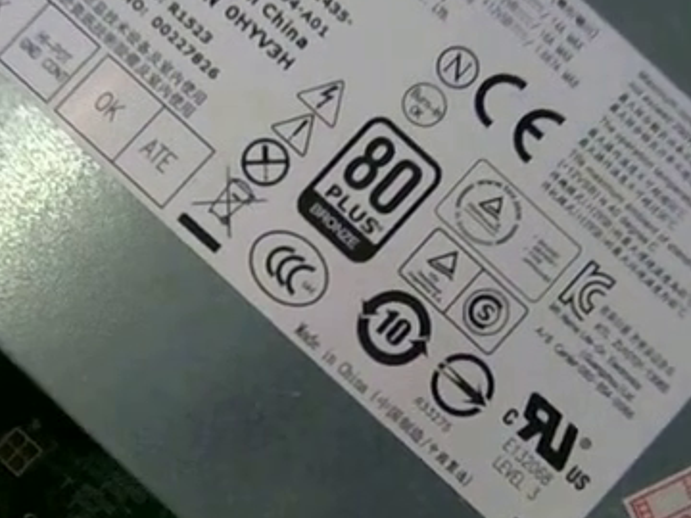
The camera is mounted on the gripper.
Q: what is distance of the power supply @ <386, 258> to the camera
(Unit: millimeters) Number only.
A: 72
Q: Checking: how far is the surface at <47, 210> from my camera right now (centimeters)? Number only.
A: 6.9
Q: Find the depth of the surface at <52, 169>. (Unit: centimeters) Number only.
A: 6.9
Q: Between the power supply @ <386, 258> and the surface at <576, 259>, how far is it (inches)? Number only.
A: 0.7
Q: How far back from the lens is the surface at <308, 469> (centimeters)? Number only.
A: 6.8
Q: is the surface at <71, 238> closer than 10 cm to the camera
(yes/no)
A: yes
